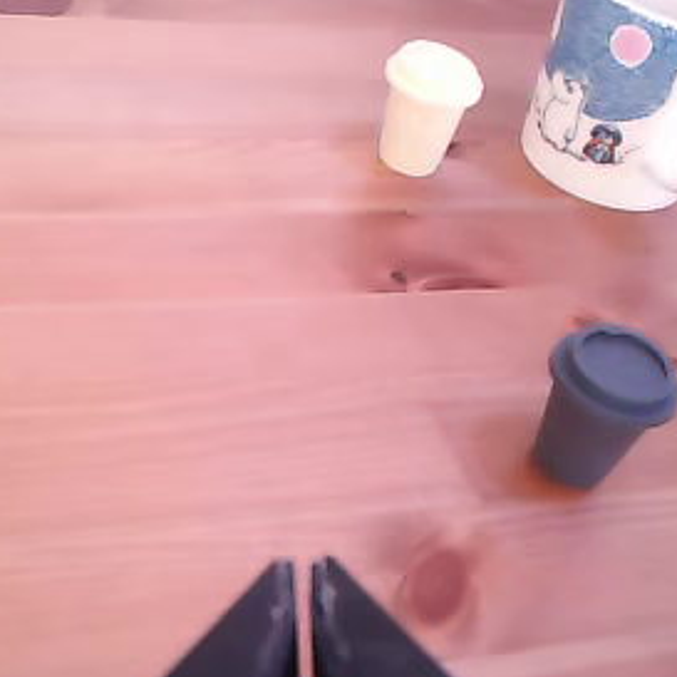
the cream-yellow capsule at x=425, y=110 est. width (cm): 3.0
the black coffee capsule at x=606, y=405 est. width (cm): 3.1
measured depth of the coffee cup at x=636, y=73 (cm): 40.8
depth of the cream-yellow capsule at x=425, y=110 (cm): 40.9
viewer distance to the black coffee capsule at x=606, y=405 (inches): 11.6
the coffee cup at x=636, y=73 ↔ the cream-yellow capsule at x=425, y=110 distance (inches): 3.0
